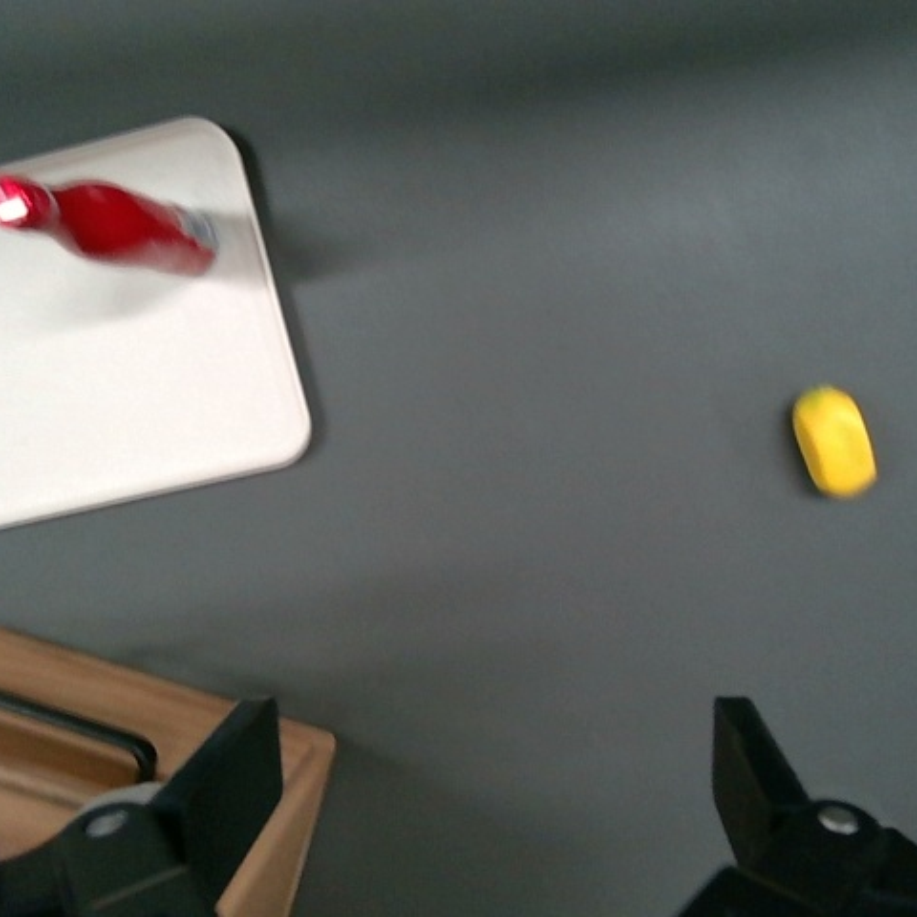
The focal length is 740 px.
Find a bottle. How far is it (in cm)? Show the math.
Pixel: (98, 220)
Edges: (89, 256), (107, 183)
Span in the image = √((107 - 89)² + (256 - 183)²) = 75 px
True span ≈ 4.4 cm
Depth = focal length · true span / span in the image = 740 · 4.4 / 75 = 43.4 cm
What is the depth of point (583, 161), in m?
0.550
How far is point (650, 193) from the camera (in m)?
0.552
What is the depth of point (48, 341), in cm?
58.3
